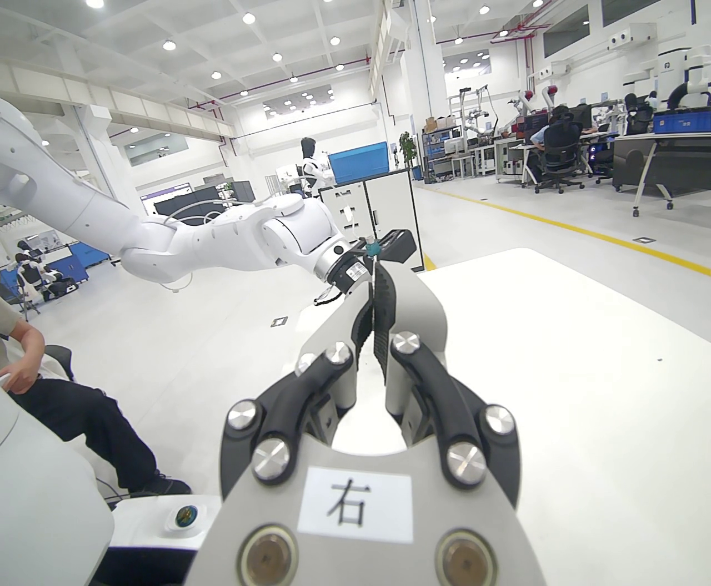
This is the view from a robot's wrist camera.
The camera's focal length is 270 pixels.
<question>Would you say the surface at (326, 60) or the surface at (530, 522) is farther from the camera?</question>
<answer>the surface at (326, 60)</answer>
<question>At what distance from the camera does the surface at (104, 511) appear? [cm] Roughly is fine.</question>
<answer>about 30 cm</answer>
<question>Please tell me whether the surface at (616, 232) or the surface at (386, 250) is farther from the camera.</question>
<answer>the surface at (616, 232)</answer>
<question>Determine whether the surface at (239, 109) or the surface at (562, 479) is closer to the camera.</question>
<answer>the surface at (562, 479)</answer>
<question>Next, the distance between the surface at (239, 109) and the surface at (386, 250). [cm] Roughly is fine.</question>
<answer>about 738 cm</answer>
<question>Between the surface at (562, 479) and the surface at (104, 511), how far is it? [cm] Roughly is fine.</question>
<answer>about 53 cm</answer>
